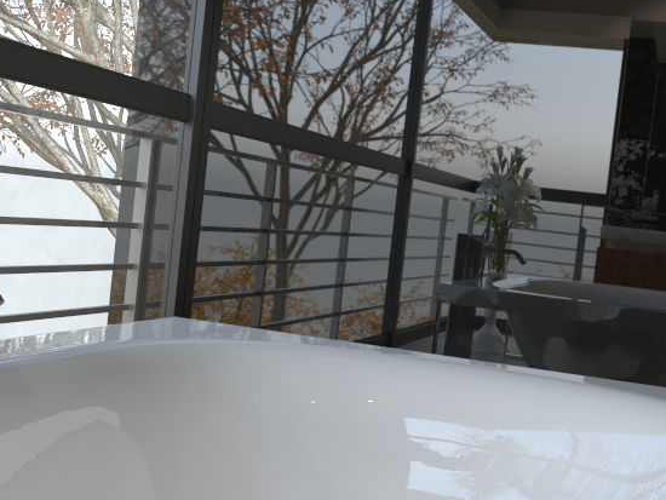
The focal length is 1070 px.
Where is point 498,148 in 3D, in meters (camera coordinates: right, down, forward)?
(0.51, -0.31, 3.26)

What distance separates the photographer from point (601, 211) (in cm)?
316

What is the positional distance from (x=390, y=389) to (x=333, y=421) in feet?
0.39

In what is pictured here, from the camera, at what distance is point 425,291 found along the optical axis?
3.34 m

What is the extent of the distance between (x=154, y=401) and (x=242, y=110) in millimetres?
1871

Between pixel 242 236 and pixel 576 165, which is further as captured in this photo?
pixel 242 236

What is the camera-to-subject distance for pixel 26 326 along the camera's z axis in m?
4.41

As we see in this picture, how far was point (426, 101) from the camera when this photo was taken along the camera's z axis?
3338mm

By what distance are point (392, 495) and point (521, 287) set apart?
144 centimetres

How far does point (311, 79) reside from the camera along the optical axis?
11.4 ft

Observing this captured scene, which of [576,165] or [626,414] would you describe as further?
[576,165]

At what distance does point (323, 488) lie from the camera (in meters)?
1.92

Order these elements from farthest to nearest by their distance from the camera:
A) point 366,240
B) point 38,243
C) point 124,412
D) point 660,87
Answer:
point 38,243 → point 366,240 → point 660,87 → point 124,412

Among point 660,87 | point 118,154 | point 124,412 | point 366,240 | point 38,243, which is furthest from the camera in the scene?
point 118,154

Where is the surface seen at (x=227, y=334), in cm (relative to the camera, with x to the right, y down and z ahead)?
(-20, 16, 210)

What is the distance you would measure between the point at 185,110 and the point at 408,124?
2.38 ft

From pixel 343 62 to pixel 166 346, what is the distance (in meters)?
1.73

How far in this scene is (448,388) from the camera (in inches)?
76.8

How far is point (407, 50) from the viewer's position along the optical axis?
336cm

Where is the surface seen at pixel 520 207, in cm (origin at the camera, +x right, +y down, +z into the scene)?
(57, -13, 324)

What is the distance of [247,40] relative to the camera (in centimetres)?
354

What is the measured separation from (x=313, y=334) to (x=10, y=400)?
78.8 inches

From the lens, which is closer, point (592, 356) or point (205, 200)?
point (592, 356)
